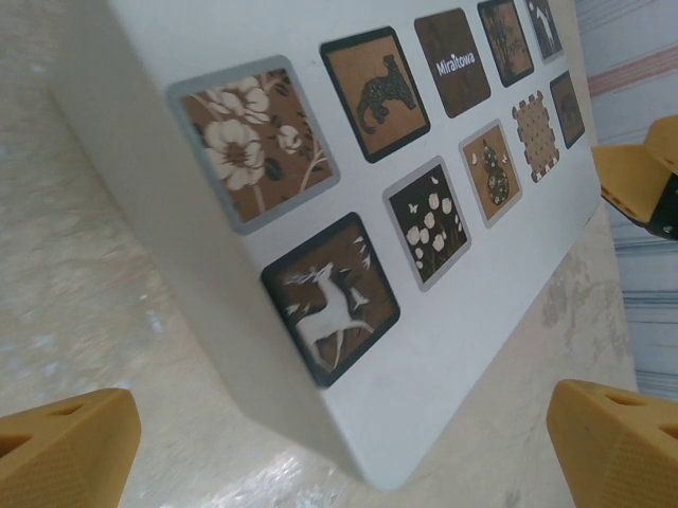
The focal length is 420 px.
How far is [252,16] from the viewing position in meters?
0.108

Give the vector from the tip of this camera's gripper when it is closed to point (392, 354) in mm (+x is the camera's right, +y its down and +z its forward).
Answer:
(16, -3, 40)

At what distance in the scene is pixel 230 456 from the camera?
0.183m

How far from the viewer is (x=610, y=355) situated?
479 millimetres

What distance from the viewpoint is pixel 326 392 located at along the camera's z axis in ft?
0.377

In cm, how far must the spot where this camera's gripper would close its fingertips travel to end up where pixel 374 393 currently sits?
3.6

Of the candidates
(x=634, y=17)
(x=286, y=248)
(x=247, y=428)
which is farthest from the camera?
(x=634, y=17)

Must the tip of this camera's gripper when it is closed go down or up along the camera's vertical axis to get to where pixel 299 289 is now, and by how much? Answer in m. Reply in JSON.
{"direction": "up", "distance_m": 0.025}

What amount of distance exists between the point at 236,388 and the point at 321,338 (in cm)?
7.7

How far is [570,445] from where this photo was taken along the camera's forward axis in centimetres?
8.6

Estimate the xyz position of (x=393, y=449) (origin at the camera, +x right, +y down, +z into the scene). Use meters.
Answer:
(0.018, 0.062, 0.131)

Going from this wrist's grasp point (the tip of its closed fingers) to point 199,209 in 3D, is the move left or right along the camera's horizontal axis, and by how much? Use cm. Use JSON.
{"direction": "left", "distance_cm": 3.7}

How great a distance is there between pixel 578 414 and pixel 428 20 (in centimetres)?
14.3

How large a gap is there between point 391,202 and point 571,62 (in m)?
0.481

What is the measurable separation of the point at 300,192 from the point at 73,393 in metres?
0.113

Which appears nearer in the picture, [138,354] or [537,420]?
[138,354]

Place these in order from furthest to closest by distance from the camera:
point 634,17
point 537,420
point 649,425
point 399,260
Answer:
point 634,17
point 537,420
point 399,260
point 649,425

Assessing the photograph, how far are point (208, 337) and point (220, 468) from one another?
0.206ft

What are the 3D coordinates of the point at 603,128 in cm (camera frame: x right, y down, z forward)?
(36.4, -17.0, 55.9)

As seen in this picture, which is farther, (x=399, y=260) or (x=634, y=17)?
(x=634, y=17)

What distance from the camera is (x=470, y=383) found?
15.9cm

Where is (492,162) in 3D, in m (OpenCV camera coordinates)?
(0.068, -0.040, 0.179)

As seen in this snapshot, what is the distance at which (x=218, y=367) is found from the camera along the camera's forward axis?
0.578 ft

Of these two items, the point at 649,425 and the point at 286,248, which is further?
the point at 286,248

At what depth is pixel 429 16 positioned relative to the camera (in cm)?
15.8

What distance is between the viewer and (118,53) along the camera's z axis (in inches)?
3.77
